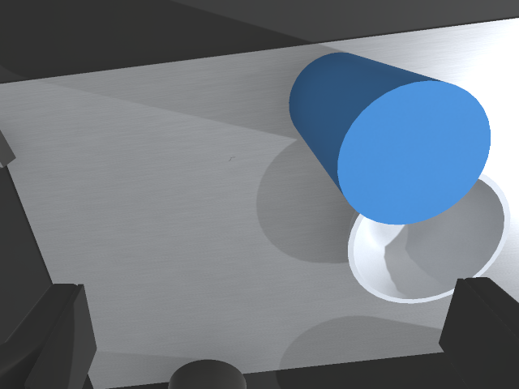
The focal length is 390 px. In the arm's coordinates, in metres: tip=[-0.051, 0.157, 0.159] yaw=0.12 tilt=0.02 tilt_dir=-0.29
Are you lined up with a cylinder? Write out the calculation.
Cylinder: at (390, 136)
Spot straight below the gripper: (238, 146)
Offset right in the image ≈ 0.041 m
Offset up in the image ≈ 0.030 m
Image right, in the arm's axes = (cos(yaw), sin(yaw)) = (cos(0.12), sin(0.12)) = (0.993, 0.120)
Image up, in the arm's axes = (-sin(yaw), cos(yaw)) = (-0.120, 0.993)
Move = offset right * image right + offset up * image up = 0.041 * (0.993, 0.120) + 0.030 * (-0.120, 0.993) = (0.037, 0.035) m
Target = tip + move = (-0.051, 0.157) + (0.037, 0.035) = (-0.014, 0.192) m
Length of the move = sqrt(0.037^2 + 0.035^2) = 0.051 m
Lined up (within 0.02 m)? 0.051 >= 0.02, so no
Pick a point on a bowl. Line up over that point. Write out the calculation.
Bowl: at (431, 247)
Spot straight below the gripper: (238, 146)
Offset right in the image ≈ 0.114 m
Offset up in the image ≈ -0.063 m
Image right, in the arm's axes = (cos(yaw), sin(yaw)) = (cos(0.12), sin(0.12)) = (0.993, 0.120)
Image up, in the arm's axes = (-sin(yaw), cos(yaw)) = (-0.120, 0.993)
Move = offset right * image right + offset up * image up = 0.114 * (0.993, 0.120) + (-0.063) * (-0.120, 0.993) = (0.121, -0.049) m
Target = tip + move = (-0.051, 0.157) + (0.121, -0.049) = (0.070, 0.108) m
Length of the move = sqrt(0.121^2 + (-0.049)^2) = 0.131 m
Lined up before the move (within 0.02 m)? 0.131 >= 0.02, so no
